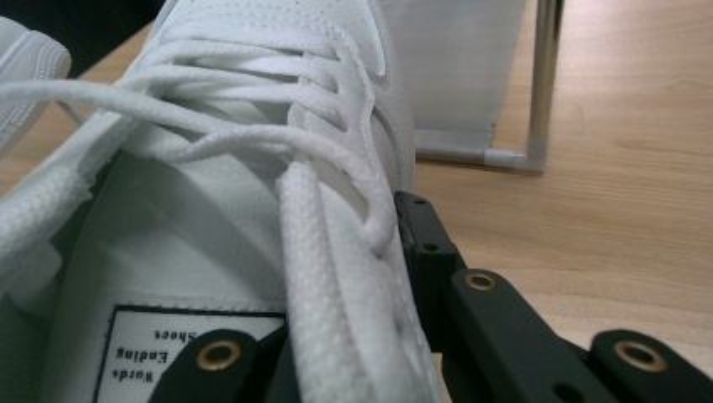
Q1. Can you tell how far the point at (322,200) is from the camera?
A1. 7.4 centimeters.

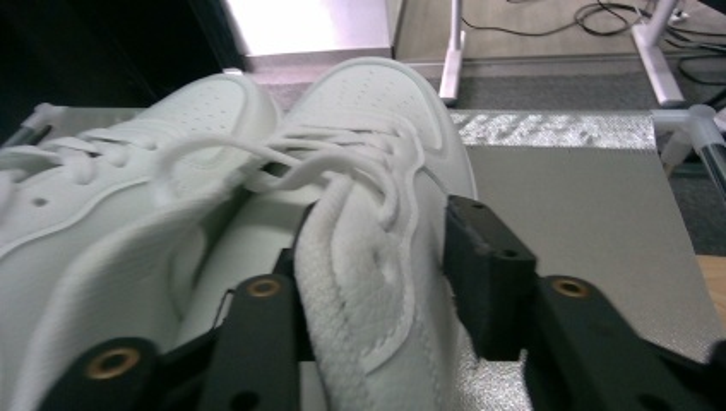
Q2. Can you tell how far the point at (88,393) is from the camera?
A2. 5.1 centimeters.

